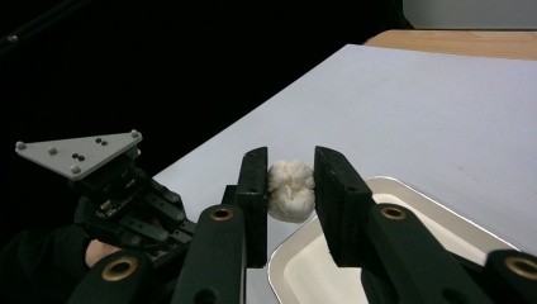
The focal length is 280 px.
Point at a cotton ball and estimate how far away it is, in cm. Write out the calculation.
Location: (291, 183)
Edge pixels: (291, 161), (291, 222)
Span in pixels = 222 - 161 = 61 px
True span ≈ 2.0 cm
Distance from the camera = focal length * true span / span in pixels = 280 * 2.0 / 61 = 9.2 cm
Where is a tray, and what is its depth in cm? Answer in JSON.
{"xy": [308, 281], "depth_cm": 23.8}
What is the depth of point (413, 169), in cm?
27.7
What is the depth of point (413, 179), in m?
0.268
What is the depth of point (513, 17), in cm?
98.3
